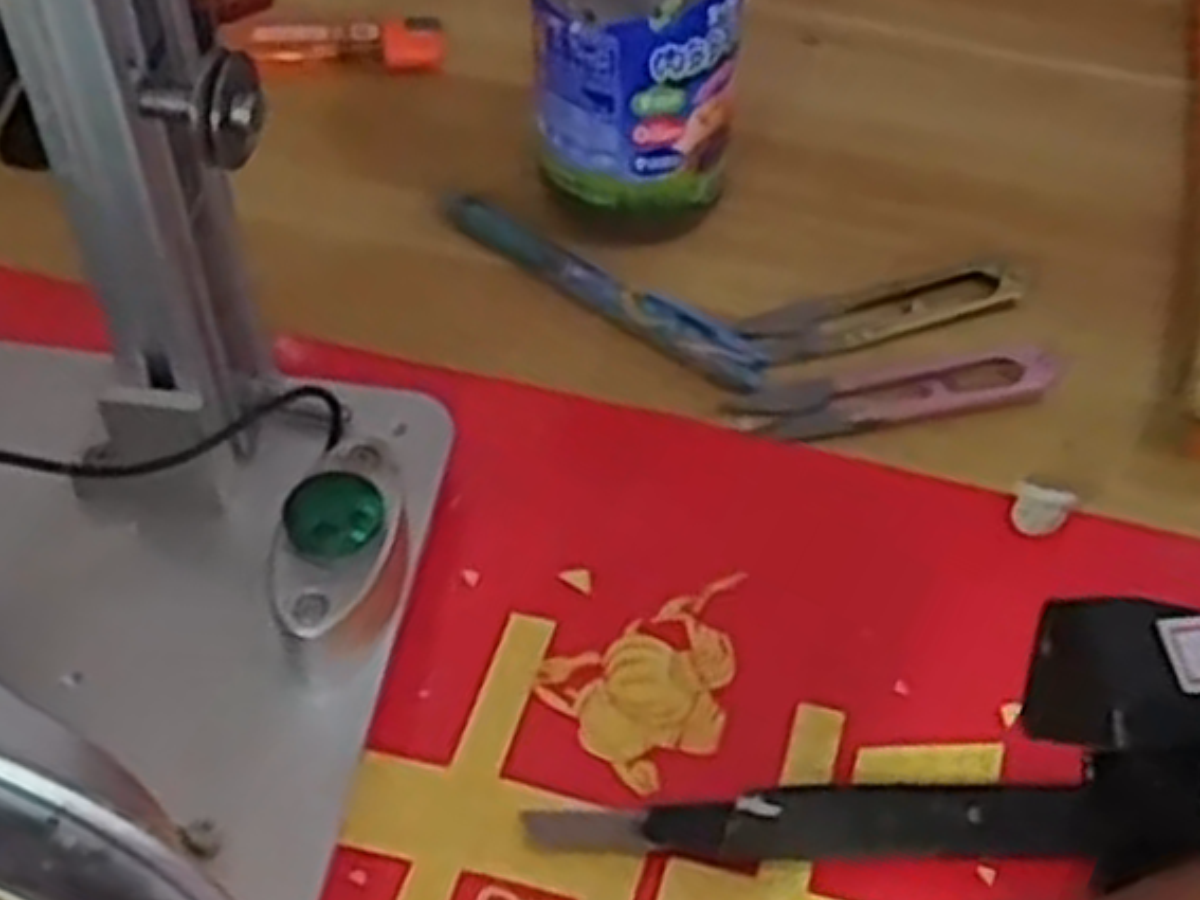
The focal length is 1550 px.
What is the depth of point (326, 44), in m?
0.557
